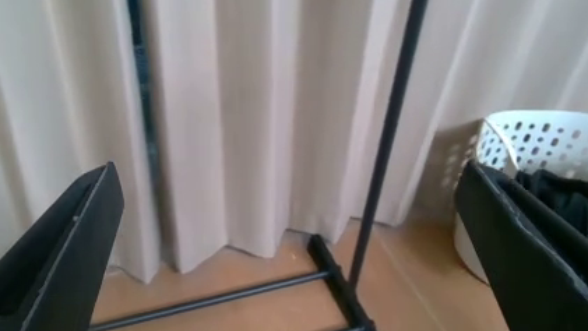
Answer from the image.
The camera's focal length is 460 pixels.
Compute the depth of the surface at x=257, y=24 in camera coordinates. Measure in cm.
Answer:
The range from the camera to the surface at x=257, y=24 is 77.1 centimetres.
Is the surface at x=119, y=284 nearer than 170 centimetres to the camera or not?
Answer:
Yes.
Looking at this photo, what's the depth of the surface at x=145, y=102? Measure in cm.
Answer:
The surface at x=145, y=102 lies at roughly 79.5 centimetres from the camera.
closer to camera: the surface at x=482, y=31 or the surface at x=383, y=260?
Answer:
Between the surface at x=383, y=260 and the surface at x=482, y=31, the nearer to the camera turns out to be the surface at x=482, y=31.
Is the surface at x=312, y=287 more distant from the camera than 200 centimetres?
Answer:
No.
What's the z-distance of the surface at x=361, y=302 from the camera? Measure in cm.
Answer:
Seen from the camera, the surface at x=361, y=302 lies at a depth of 105.3 centimetres.
